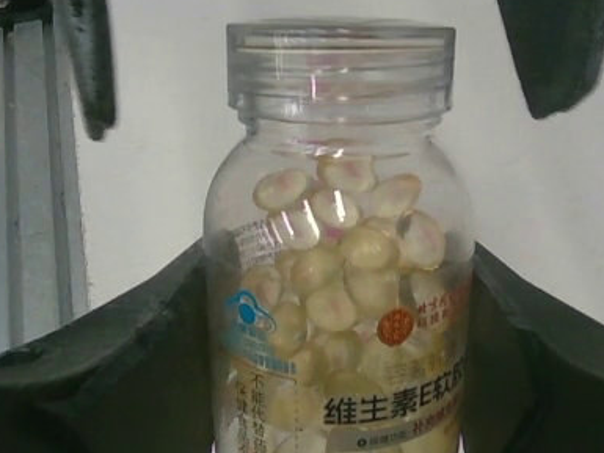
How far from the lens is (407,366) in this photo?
0.10 metres

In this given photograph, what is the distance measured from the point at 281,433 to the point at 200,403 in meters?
0.02

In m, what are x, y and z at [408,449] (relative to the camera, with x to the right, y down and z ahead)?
(0.018, 0.037, 0.105)

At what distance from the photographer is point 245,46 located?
0.09 meters

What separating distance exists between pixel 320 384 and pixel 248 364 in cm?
1.3

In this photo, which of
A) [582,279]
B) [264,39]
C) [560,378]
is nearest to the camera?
[560,378]

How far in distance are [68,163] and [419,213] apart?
382mm

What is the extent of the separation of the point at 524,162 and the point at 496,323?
0.34m

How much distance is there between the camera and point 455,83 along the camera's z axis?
438 millimetres

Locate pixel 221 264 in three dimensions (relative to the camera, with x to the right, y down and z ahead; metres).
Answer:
(-0.013, 0.006, 0.103)

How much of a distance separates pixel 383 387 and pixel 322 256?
24 millimetres

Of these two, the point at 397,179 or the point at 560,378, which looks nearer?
the point at 560,378

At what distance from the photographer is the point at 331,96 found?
0.09 m

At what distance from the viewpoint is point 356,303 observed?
94 millimetres

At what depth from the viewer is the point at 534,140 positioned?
417 millimetres

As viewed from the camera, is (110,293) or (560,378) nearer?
(560,378)

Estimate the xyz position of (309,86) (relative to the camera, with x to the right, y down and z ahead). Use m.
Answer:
(0.001, -0.021, 0.089)

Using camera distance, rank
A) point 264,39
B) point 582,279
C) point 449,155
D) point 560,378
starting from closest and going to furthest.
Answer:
point 560,378 < point 264,39 < point 582,279 < point 449,155

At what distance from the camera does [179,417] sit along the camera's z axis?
4.06 inches

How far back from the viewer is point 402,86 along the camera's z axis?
0.09 metres

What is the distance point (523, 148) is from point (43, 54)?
0.36m

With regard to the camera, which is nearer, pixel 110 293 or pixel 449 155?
pixel 110 293

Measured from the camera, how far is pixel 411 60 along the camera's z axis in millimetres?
89
